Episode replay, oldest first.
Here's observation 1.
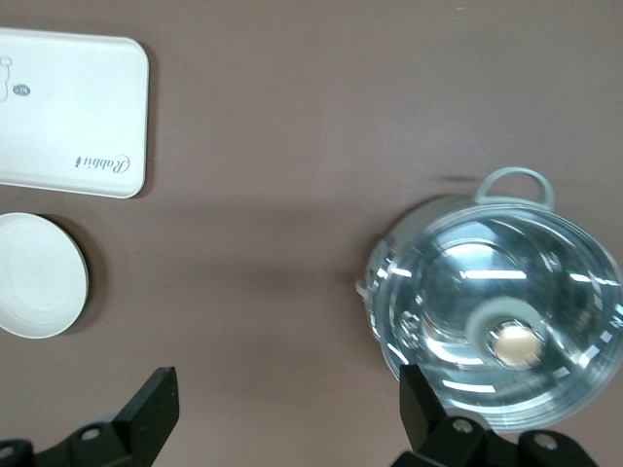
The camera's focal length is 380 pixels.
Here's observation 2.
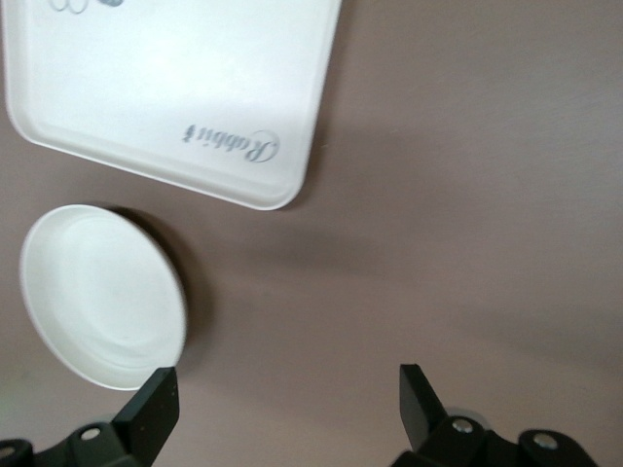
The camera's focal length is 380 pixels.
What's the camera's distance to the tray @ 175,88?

In this image, the depth of the tray @ 175,88 is roughly 0.313 metres.

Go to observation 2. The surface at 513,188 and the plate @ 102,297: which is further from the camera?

Seen from the camera, of the surface at 513,188 and the plate @ 102,297 the further one is the plate @ 102,297.

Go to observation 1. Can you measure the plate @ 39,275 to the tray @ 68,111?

distance from the plate @ 39,275 to the tray @ 68,111 is roughly 0.261 metres

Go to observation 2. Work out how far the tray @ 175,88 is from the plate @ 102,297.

Taking depth into account, the tray @ 175,88 and the plate @ 102,297 are 0.234 metres apart.

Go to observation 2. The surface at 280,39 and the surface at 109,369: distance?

A straight line from the surface at 280,39 to the surface at 109,369 would be 0.374 metres long.

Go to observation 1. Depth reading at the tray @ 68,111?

The camera sees the tray @ 68,111 at a depth of 0.540 metres.

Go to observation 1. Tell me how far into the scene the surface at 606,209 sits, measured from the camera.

The estimated depth of the surface at 606,209 from the camera is 0.469 metres.

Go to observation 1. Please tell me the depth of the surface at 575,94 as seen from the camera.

The camera's distance to the surface at 575,94 comes out to 0.454 metres.

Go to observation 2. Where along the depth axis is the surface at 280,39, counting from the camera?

The camera sees the surface at 280,39 at a depth of 0.280 metres.

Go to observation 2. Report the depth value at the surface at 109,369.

The depth of the surface at 109,369 is 0.405 metres.

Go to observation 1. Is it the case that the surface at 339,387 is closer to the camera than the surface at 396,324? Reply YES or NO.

NO

